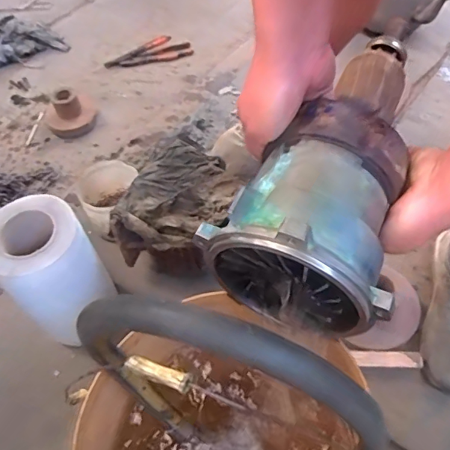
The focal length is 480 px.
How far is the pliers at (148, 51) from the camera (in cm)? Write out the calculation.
Edge pixels: (104, 64), (193, 51)
Physical span across the line of sight: about 25.0 cm
Apparent span = sqrt((193 - 104)^2 + (64 - 51)^2) = 90 px
Distance from the camera = focal length * physical span / apparent span = 480 * 25.0 / 90 = 133.3 cm
